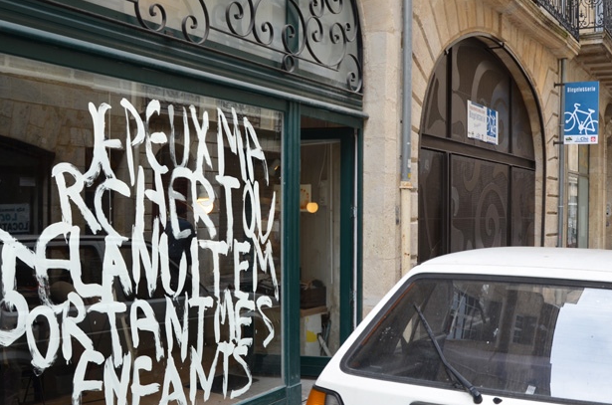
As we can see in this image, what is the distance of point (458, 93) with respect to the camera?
9.02 metres

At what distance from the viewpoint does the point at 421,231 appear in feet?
25.9

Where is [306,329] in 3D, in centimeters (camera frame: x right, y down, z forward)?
(0, 127, 678)

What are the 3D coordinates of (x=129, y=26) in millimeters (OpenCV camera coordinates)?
(-1032, -1031, 4144)

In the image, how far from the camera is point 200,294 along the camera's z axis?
4.71 m

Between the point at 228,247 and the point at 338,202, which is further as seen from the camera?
the point at 338,202

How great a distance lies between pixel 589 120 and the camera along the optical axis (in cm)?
1181

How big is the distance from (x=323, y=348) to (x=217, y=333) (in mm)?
2170

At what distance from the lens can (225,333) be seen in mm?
4936

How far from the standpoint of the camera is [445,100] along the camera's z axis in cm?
864

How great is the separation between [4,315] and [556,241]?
10817 millimetres

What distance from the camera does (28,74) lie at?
3599 millimetres

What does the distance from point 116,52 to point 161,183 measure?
2.79 ft

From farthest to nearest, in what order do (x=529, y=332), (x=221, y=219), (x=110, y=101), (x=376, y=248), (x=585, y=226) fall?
(x=585, y=226), (x=376, y=248), (x=221, y=219), (x=110, y=101), (x=529, y=332)

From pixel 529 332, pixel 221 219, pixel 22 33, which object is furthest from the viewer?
pixel 221 219

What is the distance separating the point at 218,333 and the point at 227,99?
1670mm

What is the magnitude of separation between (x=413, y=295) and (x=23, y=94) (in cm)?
222

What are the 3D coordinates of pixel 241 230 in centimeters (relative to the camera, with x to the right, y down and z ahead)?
(-48, 21, 516)

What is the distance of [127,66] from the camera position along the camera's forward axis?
414 cm

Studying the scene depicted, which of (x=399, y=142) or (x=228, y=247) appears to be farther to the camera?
(x=399, y=142)

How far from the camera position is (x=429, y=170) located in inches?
317

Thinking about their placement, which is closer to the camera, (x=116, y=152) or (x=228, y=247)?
(x=116, y=152)

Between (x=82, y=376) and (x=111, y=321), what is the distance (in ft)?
1.15
